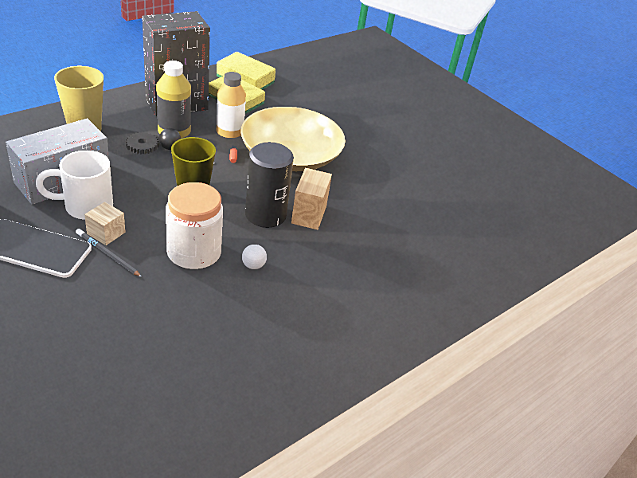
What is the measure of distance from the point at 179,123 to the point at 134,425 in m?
0.594

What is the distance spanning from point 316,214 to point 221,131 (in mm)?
292

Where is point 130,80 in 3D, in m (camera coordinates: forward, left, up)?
(2.789, 0.757, 0.638)

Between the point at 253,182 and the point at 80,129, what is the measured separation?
294 mm

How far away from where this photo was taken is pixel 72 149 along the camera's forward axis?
3.449 ft

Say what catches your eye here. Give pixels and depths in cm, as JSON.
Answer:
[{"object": "box", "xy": [50, 154], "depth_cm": 103.1}, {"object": "cup", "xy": [193, 153], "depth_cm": 111.2}, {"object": "ball", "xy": [254, 256], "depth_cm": 99.3}, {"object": "bowl", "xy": [296, 135], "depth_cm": 128.4}]

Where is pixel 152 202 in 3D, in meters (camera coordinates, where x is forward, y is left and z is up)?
(1.100, 0.263, 0.057)

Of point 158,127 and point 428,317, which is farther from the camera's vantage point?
point 158,127

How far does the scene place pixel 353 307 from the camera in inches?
38.81

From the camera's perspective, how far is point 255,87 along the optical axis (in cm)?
135.5

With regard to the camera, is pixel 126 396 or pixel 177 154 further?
pixel 177 154

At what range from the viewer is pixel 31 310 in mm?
908

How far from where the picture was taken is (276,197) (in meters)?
1.048

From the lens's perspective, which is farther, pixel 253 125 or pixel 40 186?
pixel 253 125

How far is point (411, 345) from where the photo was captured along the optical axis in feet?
3.104

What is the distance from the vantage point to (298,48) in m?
1.561

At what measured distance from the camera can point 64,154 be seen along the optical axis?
1.048 meters

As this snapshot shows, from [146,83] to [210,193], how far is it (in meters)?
0.431
